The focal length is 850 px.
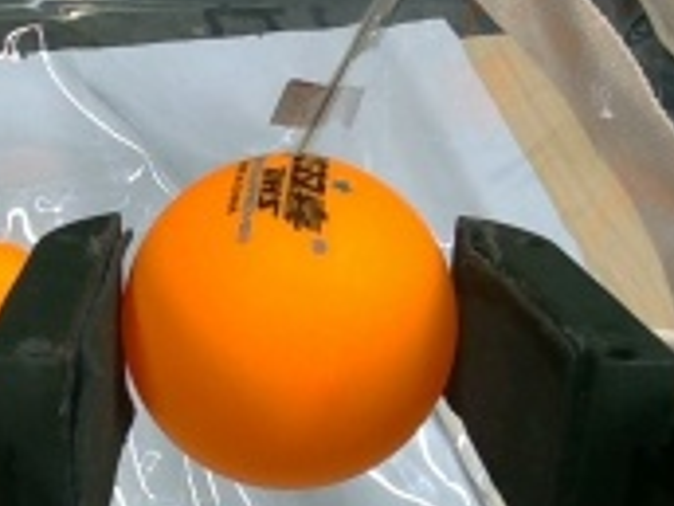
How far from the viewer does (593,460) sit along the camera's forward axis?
0.247 feet

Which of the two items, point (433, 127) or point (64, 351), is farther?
point (433, 127)

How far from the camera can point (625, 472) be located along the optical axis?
2.99 inches

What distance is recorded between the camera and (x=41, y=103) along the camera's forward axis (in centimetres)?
34.9

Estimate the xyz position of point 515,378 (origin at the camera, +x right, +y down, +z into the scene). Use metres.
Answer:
(0.017, 0.012, 0.085)

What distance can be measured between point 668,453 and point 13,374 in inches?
2.14

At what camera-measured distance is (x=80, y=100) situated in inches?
13.64

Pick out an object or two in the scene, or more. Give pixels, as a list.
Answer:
- orange ball (291,315)

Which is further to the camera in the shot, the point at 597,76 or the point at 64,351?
the point at 597,76

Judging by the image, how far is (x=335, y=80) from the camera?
0.355 metres

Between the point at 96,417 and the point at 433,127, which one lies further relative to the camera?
the point at 433,127

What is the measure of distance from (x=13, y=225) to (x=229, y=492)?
0.445 feet

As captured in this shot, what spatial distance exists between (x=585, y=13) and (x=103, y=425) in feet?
0.670

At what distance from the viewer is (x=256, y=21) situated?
0.406 meters

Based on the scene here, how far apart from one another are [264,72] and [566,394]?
1.216 feet

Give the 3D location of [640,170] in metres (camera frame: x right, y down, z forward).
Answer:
(0.081, -0.022, 0.243)

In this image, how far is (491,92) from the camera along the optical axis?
18.90 inches

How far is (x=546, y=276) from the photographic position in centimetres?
8.8
